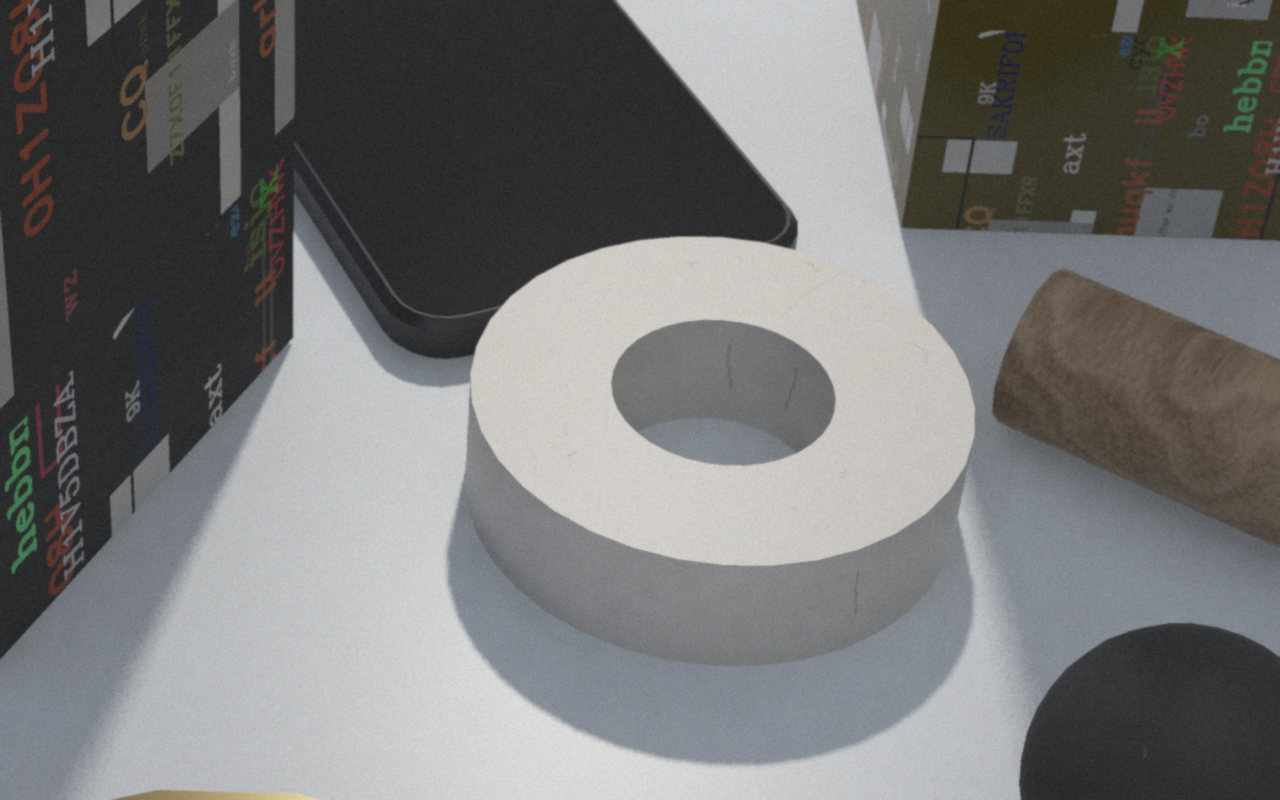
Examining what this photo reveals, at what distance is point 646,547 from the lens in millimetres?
392

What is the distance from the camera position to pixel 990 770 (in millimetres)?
392

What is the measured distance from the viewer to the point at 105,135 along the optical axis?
14.60 inches

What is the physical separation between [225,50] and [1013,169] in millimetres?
141

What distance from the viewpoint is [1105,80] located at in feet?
1.52

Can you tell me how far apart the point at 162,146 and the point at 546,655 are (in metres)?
0.09

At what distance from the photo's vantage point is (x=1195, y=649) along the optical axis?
1.169 ft

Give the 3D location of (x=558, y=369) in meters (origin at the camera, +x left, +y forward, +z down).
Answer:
(0.012, 0.419, -0.004)

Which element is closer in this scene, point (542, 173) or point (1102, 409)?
point (1102, 409)

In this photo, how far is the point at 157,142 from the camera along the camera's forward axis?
0.39 meters

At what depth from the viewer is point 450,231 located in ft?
1.51

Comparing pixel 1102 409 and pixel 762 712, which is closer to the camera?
pixel 762 712

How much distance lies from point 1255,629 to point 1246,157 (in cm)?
9.3

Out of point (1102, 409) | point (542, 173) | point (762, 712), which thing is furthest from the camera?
point (542, 173)

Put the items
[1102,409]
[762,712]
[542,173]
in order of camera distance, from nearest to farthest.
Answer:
[762,712] → [1102,409] → [542,173]

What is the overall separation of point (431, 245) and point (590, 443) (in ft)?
0.20

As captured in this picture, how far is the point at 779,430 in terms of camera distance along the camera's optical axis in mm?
439

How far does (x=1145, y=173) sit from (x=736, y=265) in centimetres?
7.8

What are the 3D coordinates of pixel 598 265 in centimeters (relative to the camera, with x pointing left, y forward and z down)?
(0.6, 43.8, -2.0)

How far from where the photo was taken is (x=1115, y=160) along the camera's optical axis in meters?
0.47

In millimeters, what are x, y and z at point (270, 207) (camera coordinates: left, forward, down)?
(53, 425, -28)

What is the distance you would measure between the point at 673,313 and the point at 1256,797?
0.12 m
